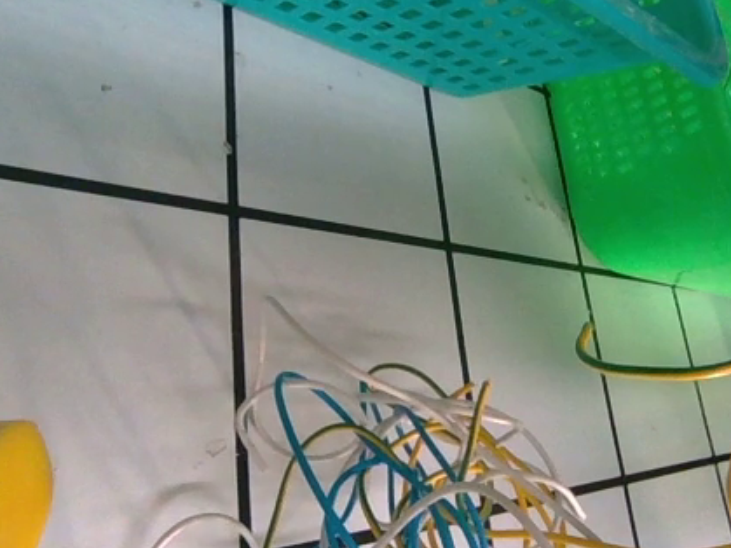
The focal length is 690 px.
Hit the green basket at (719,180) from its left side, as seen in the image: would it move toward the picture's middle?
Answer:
No.
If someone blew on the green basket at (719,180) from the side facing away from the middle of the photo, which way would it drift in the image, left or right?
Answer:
Left.
